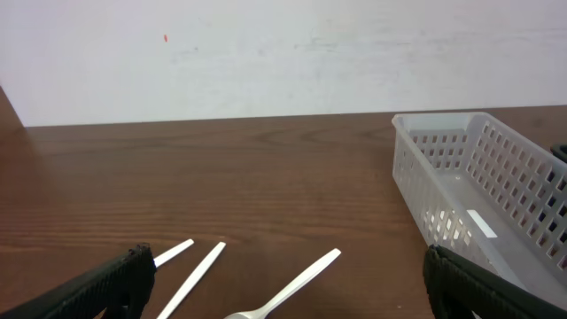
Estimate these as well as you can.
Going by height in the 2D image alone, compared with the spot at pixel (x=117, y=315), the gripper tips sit higher.
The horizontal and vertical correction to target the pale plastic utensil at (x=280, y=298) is 0.005 m left and 0.156 m down.
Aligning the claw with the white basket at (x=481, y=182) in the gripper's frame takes 0.254 m right and 0.117 m down.
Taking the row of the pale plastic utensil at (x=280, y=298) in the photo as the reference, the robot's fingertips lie above it.
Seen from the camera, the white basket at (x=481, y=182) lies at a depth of 0.371 m.
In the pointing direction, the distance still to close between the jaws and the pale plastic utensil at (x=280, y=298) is 0.108 m.
